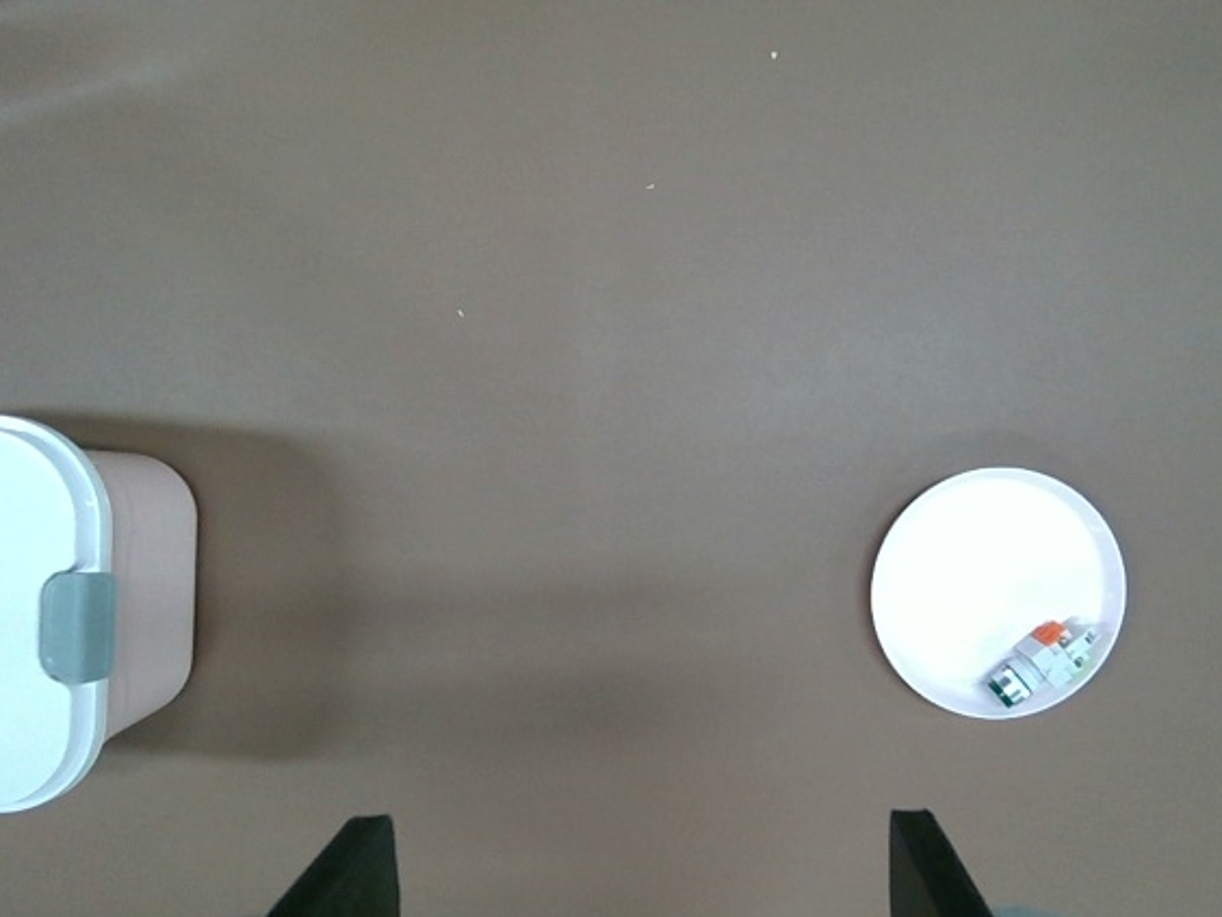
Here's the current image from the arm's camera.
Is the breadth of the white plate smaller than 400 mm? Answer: yes
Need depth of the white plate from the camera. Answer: approx. 617 mm
